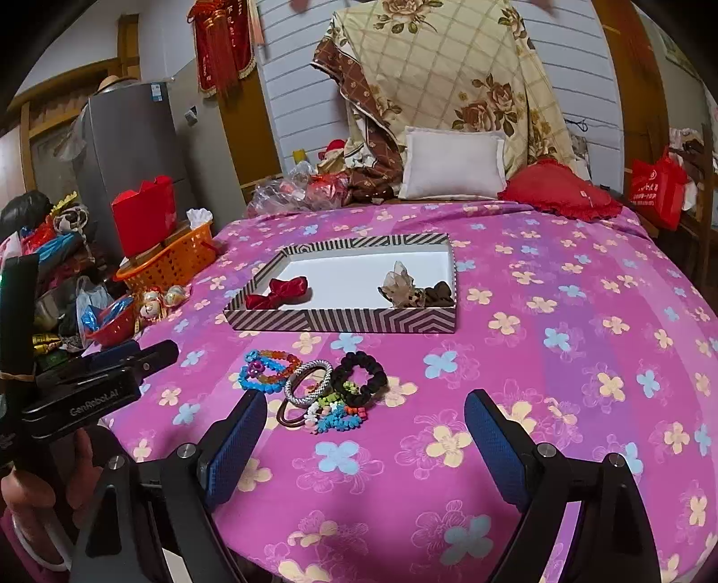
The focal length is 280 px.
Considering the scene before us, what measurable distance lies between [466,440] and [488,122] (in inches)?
46.86

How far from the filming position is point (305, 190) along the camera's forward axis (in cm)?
105.0

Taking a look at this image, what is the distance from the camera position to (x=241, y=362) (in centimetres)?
33.7

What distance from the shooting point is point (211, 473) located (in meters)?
0.063

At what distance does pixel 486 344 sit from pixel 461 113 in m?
1.073

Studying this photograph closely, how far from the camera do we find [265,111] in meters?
1.108

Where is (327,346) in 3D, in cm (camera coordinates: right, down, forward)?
(-4.1, 3.4, 33.2)

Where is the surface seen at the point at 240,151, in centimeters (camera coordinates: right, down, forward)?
(-70.7, -97.9, 128.8)

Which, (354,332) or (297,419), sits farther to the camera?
(354,332)

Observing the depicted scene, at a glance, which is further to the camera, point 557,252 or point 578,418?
point 557,252

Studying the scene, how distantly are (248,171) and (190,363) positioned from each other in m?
1.428

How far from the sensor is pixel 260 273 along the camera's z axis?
0.470 m

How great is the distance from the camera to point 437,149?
916mm

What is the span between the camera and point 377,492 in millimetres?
181

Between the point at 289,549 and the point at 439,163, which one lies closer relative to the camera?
the point at 289,549

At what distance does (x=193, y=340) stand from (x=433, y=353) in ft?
1.233

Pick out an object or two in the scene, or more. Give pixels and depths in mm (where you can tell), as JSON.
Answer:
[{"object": "red bow", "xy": [281, 292], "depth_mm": 423}, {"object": "black scrunchie", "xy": [359, 377], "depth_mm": 283}, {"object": "striped shallow box", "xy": [341, 321], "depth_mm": 333}, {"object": "silver bangle", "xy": [310, 381]}, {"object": "dark brown scrunchie", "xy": [438, 294], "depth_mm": 306}, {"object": "beige-brown hair clip", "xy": [402, 287]}]

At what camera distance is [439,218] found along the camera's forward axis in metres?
0.595
